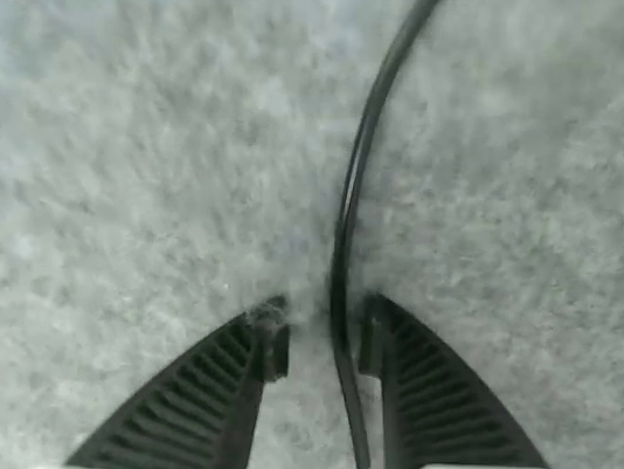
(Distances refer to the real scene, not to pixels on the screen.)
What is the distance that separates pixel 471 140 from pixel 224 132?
5.0 centimetres

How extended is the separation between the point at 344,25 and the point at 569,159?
2.14 inches

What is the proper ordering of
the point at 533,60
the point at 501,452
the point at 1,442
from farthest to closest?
1. the point at 1,442
2. the point at 533,60
3. the point at 501,452

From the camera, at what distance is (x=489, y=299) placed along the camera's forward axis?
0.118m

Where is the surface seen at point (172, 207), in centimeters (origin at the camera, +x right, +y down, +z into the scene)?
(-2.9, -0.6, 11.1)

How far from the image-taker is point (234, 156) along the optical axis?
0.108 metres

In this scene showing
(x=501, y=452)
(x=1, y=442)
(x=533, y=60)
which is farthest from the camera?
(x=1, y=442)

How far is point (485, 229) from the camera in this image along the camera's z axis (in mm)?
113

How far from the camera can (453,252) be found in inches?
4.52

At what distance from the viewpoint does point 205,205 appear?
0.111 meters

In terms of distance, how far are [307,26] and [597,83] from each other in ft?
0.193

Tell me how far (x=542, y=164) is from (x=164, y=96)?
7.8cm

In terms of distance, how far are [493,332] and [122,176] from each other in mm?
89

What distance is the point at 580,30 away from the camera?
0.101 meters

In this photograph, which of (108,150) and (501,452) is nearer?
(501,452)

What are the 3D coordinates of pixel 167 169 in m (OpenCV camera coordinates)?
(-0.029, -0.013, 0.108)

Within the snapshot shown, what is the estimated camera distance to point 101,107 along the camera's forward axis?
10.4 cm

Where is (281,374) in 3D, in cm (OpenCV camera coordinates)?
(-0.7, 3.1, 11.7)

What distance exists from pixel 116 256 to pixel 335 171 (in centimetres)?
5.0

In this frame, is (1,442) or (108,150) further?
(1,442)

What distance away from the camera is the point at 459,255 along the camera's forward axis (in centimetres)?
11.5

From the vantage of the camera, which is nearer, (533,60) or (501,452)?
(501,452)

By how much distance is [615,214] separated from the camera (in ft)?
0.368
